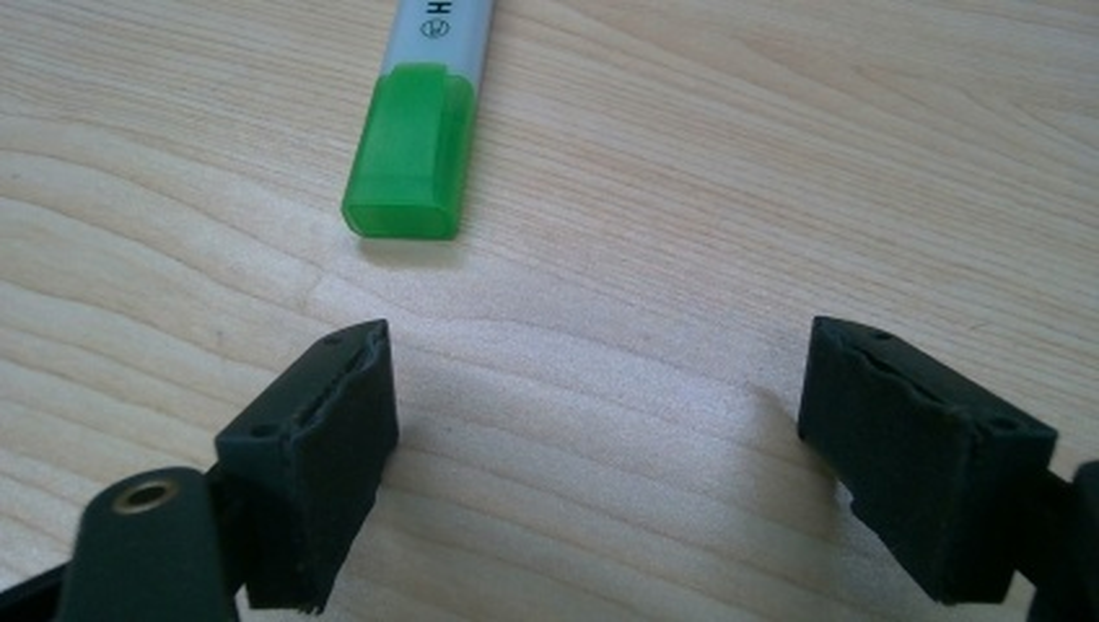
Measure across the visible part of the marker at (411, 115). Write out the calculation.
Actual size ≈ 2.3 cm
Endpoints: (370, 108), (472, 126)
Size in pixels = √((472 − 370)² + (126 − 108)²) = 104 px
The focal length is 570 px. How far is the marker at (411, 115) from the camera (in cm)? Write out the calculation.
Distance from the camera = focal length × actual size / size in pixels = 570 × 2.3 / 104 = 12.6 cm
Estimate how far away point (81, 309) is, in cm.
11.9
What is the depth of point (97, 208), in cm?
13.2
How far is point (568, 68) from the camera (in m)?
0.157
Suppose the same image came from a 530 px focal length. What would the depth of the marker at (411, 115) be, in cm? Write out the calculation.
Distance from the camera = focal length × actual size / size in pixels = 530 × 2.3 / 104 = 11.7 cm
